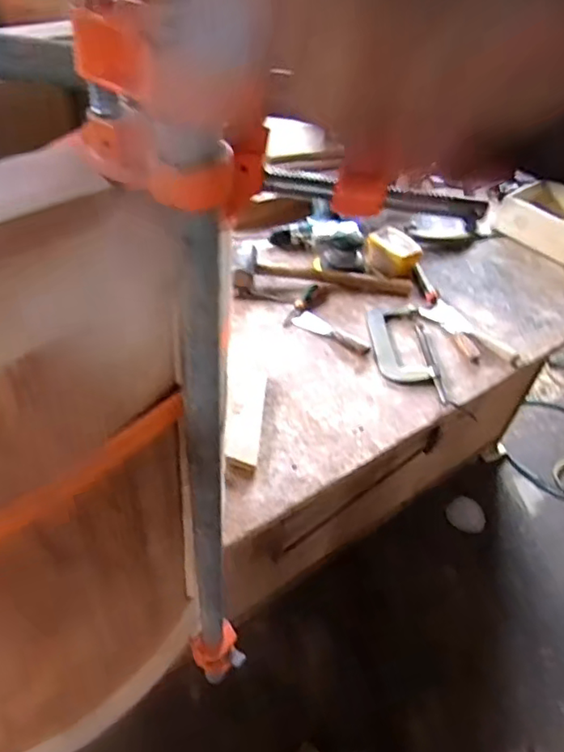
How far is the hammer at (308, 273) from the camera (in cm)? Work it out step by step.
Edge pixels: (233, 274), (412, 283)
Actual size parallel to the image plane ≈ 36.4 cm
Apparent size = sqrt((412 - 233)^2 + (283 - 274)^2) = 179 px
Focal length ≈ 580 px
Distance = focal length * actual size / apparent size = 580 * 36.4 / 179 = 117.9 cm
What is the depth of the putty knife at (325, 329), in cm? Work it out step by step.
Edge pixels: (292, 317), (368, 351)
Actual size parallel to the image plane ≈ 15.6 cm
Apparent size = sqrt((368 - 292)^2 + (351 - 317)^2) = 83 px
Distance = focal length * actual size / apparent size = 580 * 15.6 / 83 = 109.0 cm
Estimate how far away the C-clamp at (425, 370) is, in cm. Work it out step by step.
Edge pixels: (409, 306), (472, 419)
Actual size parallel to the image plane ≈ 23.5 cm
Apparent size = sqrt((472 - 409)^2 + (419 - 306)^2) = 129 px
Distance = focal length * actual size / apparent size = 580 * 23.5 / 129 = 105.7 cm
